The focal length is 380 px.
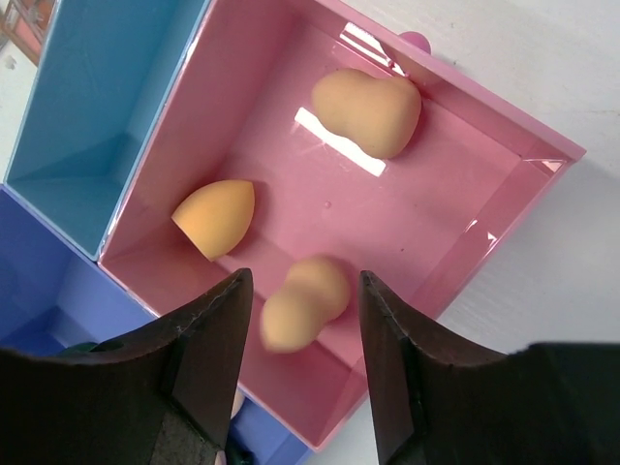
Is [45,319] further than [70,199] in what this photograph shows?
Yes

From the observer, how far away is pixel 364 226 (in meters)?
0.220

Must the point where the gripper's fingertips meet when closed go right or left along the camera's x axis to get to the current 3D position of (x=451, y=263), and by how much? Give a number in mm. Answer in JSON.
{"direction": "right", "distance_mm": 70}

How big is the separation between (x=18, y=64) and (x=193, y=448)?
12.98 inches

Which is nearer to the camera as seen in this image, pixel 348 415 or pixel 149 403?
pixel 149 403

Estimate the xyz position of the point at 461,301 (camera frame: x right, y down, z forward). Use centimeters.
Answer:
(8.1, 4.1, 21.5)

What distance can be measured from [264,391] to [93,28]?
0.676 feet

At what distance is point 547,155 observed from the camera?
0.136 metres

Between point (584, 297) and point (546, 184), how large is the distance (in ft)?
0.347

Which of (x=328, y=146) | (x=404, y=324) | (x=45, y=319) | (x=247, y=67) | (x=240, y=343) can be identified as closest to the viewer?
(x=404, y=324)

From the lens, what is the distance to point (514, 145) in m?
0.167

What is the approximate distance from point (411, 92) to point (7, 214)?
240mm

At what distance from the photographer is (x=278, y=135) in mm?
225

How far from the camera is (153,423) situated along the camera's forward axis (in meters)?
0.065

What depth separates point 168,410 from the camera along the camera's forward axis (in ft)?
0.229

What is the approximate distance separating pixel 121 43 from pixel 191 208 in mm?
102

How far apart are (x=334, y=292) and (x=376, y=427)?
10.6 centimetres

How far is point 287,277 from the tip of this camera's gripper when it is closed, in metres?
0.076

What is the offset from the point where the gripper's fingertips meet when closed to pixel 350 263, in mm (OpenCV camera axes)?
(25, 1, 78)

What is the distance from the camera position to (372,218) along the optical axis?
218mm

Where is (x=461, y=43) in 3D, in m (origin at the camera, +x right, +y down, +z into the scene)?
(0.072, -0.094, 0.190)

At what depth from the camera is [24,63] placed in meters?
0.281

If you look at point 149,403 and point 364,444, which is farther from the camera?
point 364,444

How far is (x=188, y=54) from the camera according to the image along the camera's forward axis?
0.530ft

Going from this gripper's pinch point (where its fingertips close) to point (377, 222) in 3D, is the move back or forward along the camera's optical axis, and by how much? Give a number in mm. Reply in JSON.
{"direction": "forward", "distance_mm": 68}

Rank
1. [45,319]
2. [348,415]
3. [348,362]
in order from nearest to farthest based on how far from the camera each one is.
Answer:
[348,415] < [348,362] < [45,319]

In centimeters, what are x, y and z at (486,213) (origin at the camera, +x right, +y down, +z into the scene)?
(8.2, -0.8, 18.5)
